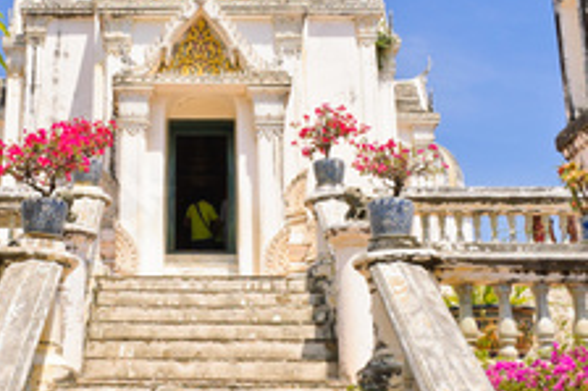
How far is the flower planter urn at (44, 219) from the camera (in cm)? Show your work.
Endpoints: (21, 215), (67, 215)
True span ~ 33.5 cm
Span in pixels = 67 - 21 = 46 px
Focal length ~ 970 px
Depth = focal length * true span / span in pixels = 970 * 33.5 / 46 = 706.4 cm
